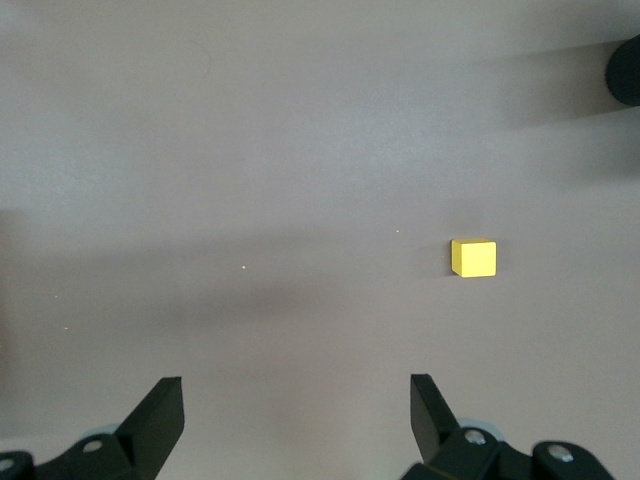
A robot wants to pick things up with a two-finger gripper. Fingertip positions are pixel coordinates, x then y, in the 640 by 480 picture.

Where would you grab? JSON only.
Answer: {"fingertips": [[446, 241], [497, 267]]}

